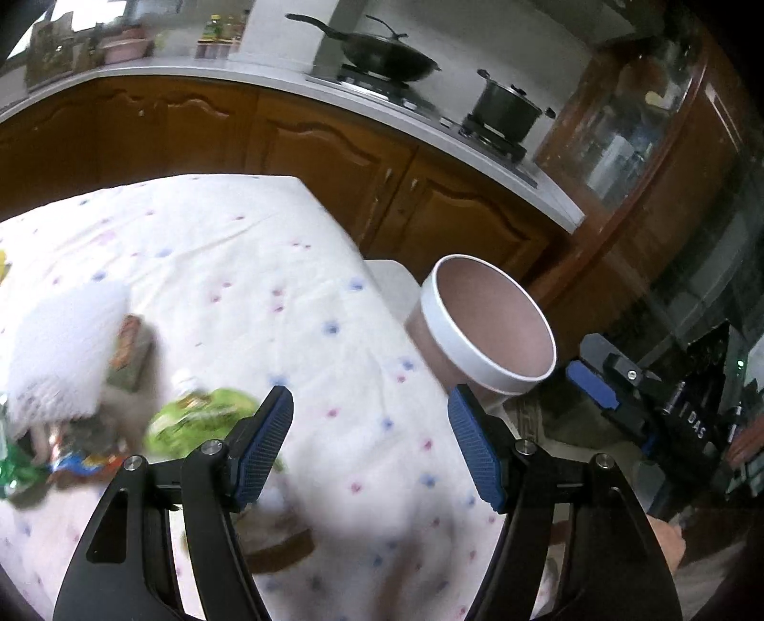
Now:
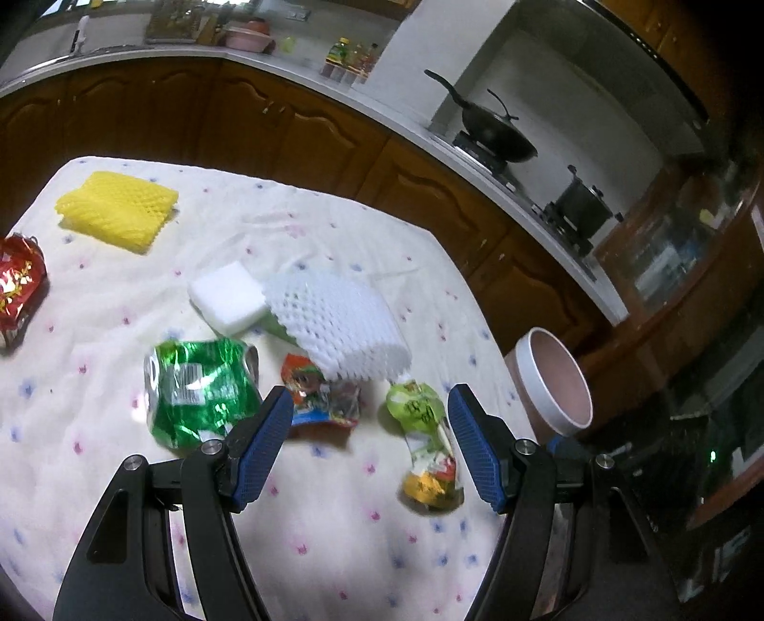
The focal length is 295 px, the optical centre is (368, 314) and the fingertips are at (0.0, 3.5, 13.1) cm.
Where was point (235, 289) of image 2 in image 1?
[27, 333]
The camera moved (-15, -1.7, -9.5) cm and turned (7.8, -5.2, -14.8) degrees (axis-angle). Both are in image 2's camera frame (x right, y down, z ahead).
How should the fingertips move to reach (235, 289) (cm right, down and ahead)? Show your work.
Match in image 1: (27, 333)
Lens distortion: too large to triangulate
Depth ~ 23.3 cm
Right of the camera ~ -11.3 cm
Down from the camera ~ -2.1 cm
From the fingertips = (right, down, depth) - fingertips = (-11.3, -2.1, 23.3) - (0.0, 3.5, 13.1) = (-11.3, -5.6, 10.2) cm
Between the fingers? no
